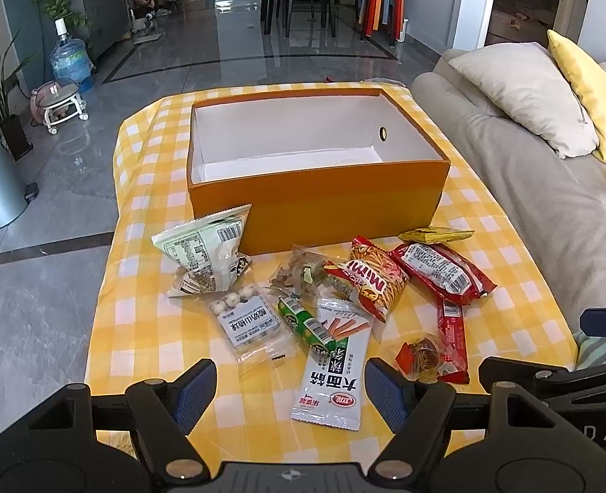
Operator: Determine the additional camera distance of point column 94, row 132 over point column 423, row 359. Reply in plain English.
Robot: 117.8 centimetres.
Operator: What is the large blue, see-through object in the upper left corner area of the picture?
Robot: A water jug
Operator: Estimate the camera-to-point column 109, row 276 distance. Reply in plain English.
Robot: About 39.8 centimetres from the camera.
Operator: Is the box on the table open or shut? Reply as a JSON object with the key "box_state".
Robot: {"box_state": "open"}
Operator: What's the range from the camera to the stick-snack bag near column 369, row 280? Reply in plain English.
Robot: Around 35.1 centimetres.
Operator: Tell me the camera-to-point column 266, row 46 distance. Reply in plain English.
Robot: Approximately 237.4 centimetres.
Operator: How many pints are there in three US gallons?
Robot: 24 pints
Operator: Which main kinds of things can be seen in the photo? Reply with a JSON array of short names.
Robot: ["box", "snack packets", "checked tablecloth", "sofa", "cushions", "water jug", "stool", "plant", "gripper"]
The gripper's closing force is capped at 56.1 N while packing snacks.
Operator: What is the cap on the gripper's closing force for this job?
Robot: The closing force is capped at 56.1 N.
